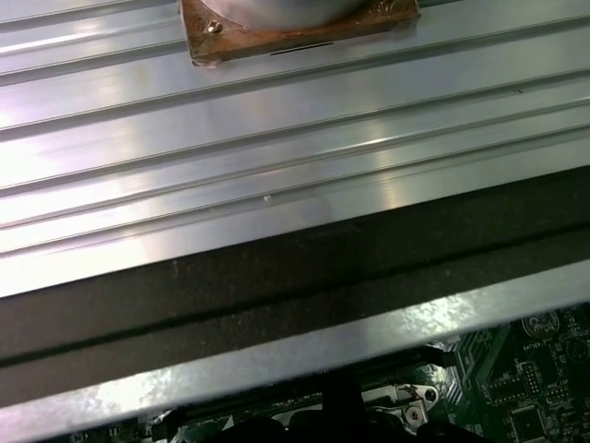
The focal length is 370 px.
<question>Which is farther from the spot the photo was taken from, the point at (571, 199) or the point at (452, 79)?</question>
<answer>point at (452, 79)</answer>
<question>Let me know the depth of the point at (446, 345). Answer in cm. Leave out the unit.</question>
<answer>18.9</answer>
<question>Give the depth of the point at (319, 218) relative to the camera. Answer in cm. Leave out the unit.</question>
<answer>23.4</answer>
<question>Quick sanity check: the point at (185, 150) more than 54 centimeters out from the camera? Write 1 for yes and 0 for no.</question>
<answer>0</answer>
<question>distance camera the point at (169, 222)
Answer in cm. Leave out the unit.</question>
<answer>23.2</answer>
